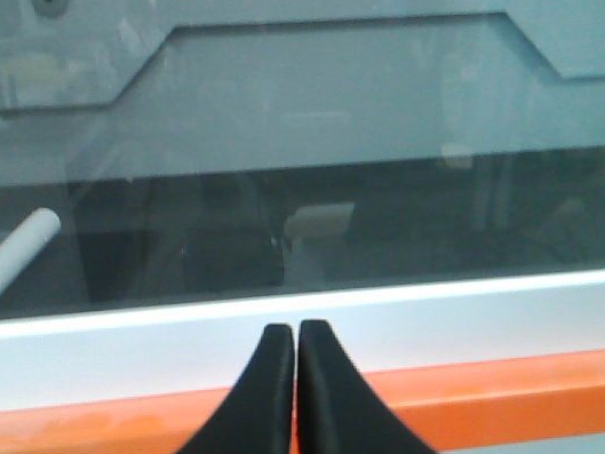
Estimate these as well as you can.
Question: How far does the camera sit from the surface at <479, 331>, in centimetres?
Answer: roughly 23.9 cm

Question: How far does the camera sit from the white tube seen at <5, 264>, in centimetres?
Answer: roughly 57.1 cm

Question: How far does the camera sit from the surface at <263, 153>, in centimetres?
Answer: roughly 95.6 cm

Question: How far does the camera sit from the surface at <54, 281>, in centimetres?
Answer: roughly 60.3 cm

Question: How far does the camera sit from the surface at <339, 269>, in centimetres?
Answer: roughly 60.7 cm

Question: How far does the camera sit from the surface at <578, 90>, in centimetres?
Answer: roughly 97.0 cm

